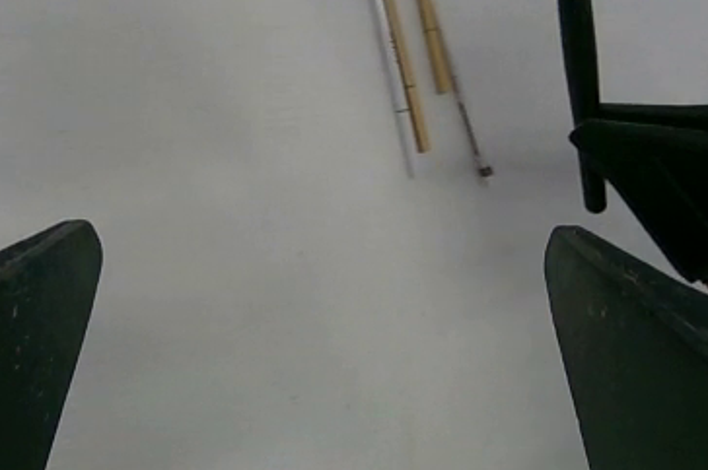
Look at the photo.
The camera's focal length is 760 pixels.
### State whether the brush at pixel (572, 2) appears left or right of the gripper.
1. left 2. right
2. right

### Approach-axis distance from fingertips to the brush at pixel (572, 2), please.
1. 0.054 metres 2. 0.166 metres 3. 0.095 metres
2. 0.166 metres

